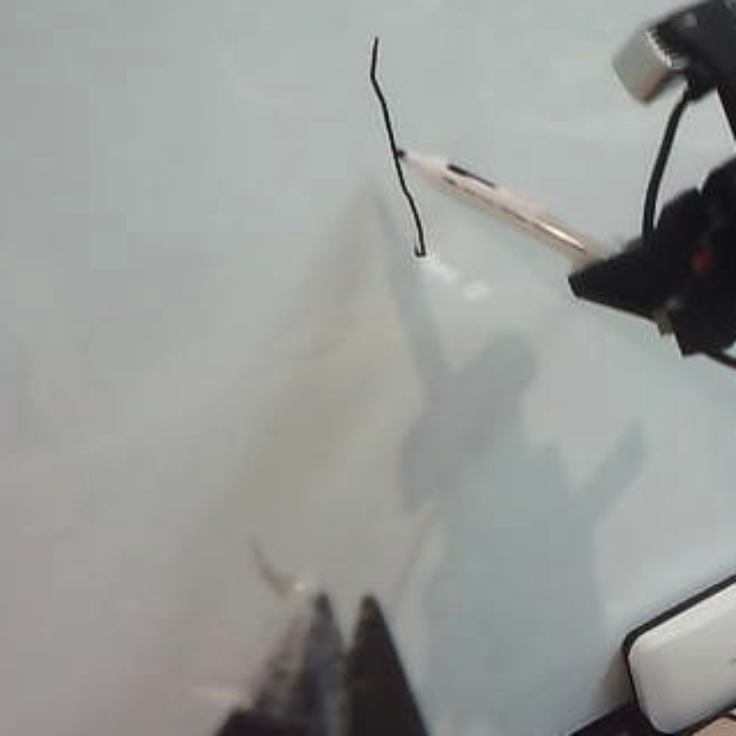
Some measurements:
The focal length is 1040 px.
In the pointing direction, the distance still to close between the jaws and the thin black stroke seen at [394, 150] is four hundred twenty-three millimetres.
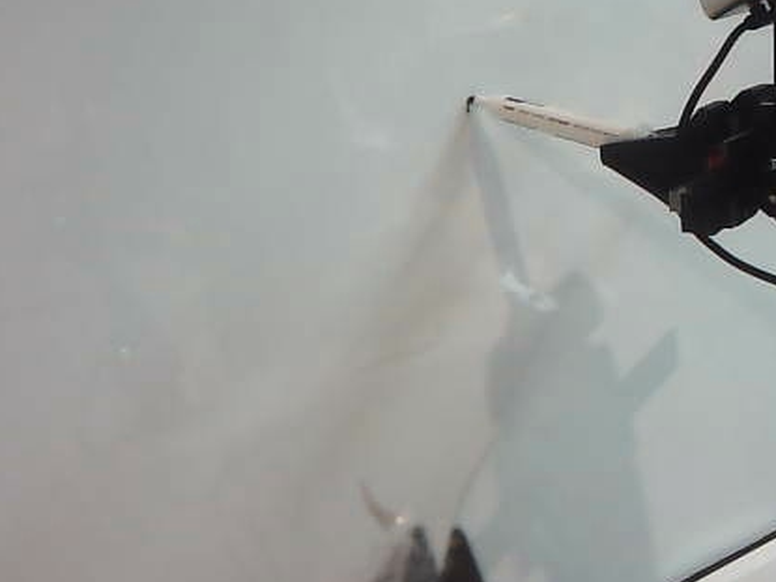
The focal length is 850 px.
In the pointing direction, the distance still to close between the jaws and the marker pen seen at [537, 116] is four hundred one millimetres.
